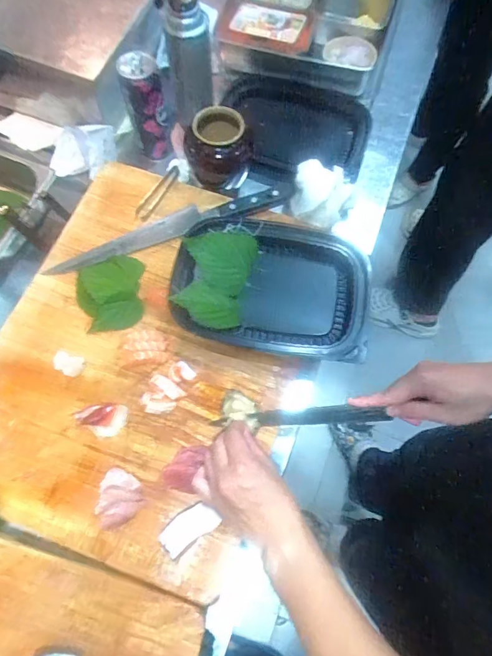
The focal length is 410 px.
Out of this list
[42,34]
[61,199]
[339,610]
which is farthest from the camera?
[61,199]

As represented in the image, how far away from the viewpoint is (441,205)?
1326mm

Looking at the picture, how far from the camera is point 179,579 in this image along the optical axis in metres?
0.438

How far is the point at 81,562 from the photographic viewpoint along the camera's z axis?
17.57 inches

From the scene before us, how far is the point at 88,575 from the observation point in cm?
43.6

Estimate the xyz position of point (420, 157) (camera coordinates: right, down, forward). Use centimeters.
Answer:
(64.0, -62.4, 151.9)

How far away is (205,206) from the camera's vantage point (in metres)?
0.606

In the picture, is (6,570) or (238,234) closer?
(6,570)

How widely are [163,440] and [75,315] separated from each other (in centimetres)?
19.9

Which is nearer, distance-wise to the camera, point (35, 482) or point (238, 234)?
point (35, 482)

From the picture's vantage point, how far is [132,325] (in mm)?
538

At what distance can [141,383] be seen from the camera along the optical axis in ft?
1.685

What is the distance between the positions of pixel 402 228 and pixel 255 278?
1093mm

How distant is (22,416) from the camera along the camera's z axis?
1.627ft

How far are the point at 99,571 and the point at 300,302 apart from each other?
387 mm

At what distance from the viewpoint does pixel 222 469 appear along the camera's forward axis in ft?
1.338

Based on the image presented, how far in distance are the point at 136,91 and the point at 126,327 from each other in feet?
1.049

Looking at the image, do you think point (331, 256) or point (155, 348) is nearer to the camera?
point (155, 348)

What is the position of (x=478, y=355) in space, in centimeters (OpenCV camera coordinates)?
(83.0, 9.9, 147.8)

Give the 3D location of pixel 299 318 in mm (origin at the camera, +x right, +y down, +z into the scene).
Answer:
(71, -12, 546)

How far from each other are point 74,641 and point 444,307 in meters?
1.406

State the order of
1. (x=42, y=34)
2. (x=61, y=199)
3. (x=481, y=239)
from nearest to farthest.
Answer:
1. (x=42, y=34)
2. (x=61, y=199)
3. (x=481, y=239)

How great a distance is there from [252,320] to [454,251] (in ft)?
3.884
